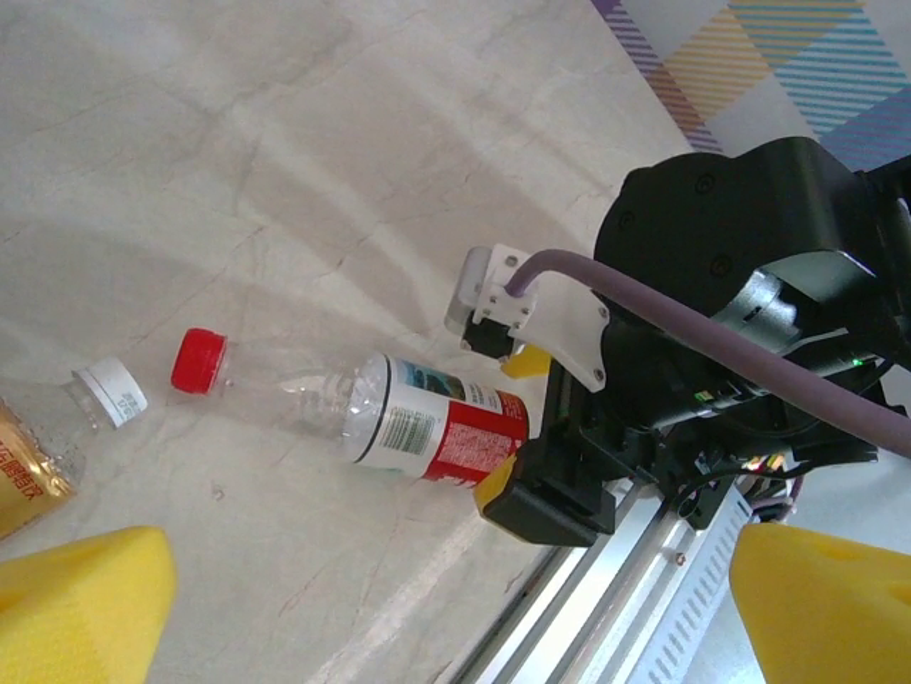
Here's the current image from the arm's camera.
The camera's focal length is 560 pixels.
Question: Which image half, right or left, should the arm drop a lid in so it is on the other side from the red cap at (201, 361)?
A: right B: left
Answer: A

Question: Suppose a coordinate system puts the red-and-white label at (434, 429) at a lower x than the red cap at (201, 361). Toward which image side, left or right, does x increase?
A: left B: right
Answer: A

